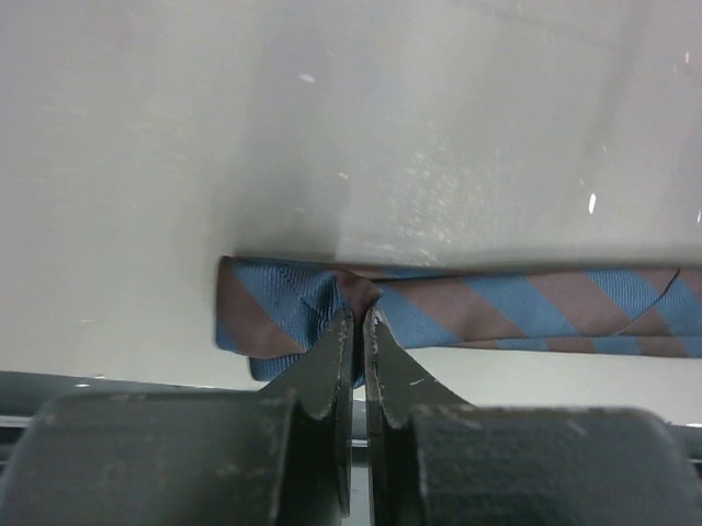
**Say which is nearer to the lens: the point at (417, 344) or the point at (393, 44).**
Closer: the point at (393, 44)

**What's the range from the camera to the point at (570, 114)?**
Maybe 0.186 m.

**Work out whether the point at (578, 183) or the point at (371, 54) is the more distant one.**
The point at (578, 183) is further.

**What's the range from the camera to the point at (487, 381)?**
Roughly 0.226 m.

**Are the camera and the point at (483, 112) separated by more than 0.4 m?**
no

